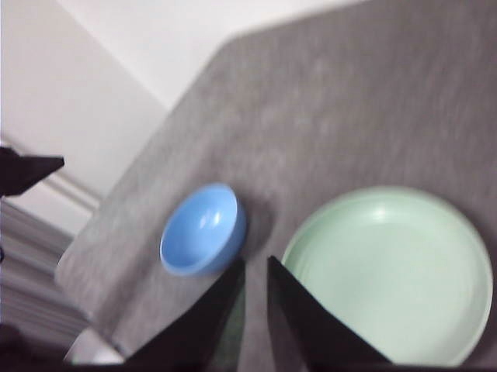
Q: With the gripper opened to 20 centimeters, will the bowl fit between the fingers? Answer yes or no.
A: yes
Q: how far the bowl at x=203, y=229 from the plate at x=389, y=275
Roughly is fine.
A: roughly 29 centimeters
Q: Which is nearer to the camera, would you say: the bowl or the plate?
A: the plate
